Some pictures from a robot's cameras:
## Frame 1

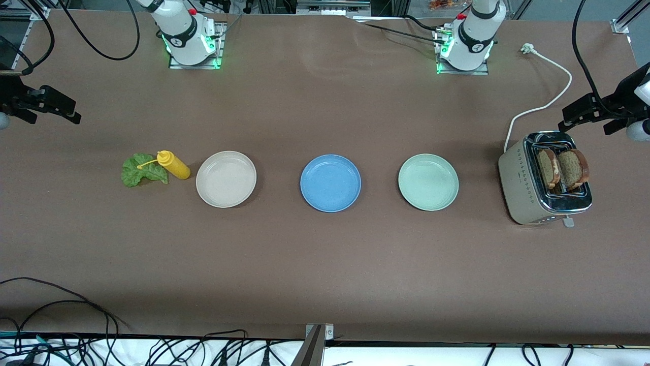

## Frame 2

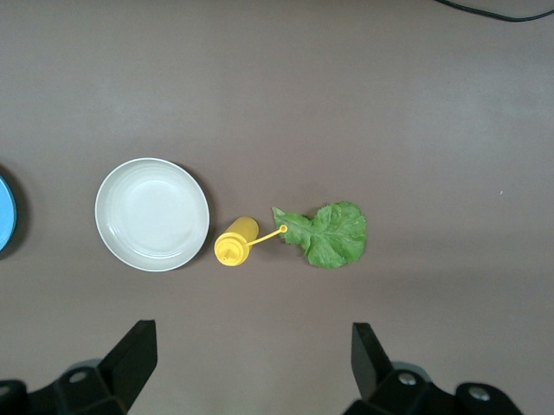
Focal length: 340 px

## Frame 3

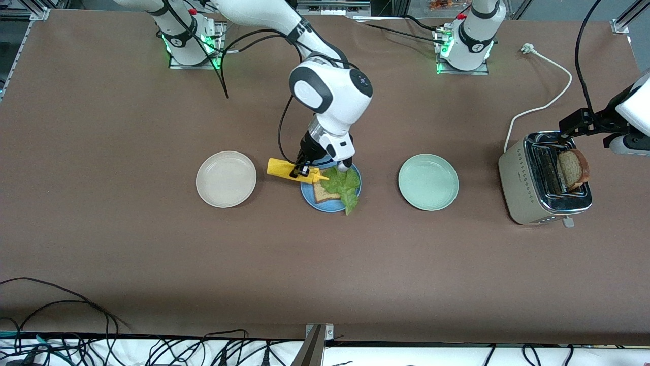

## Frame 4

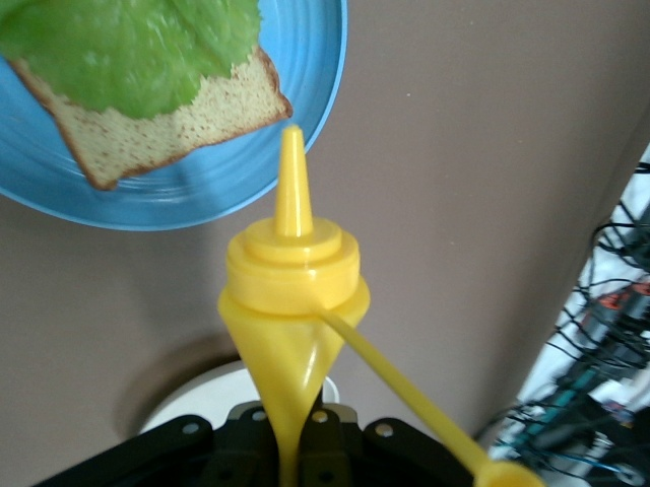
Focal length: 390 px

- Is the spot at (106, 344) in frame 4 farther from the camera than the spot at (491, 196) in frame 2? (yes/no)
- no
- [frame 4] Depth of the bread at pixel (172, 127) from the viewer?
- 0.205 m
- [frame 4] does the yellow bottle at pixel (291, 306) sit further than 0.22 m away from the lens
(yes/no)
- no
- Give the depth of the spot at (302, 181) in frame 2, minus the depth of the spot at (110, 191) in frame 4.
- 0.361 m
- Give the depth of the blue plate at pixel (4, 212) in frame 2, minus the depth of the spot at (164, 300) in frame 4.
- 0.292 m
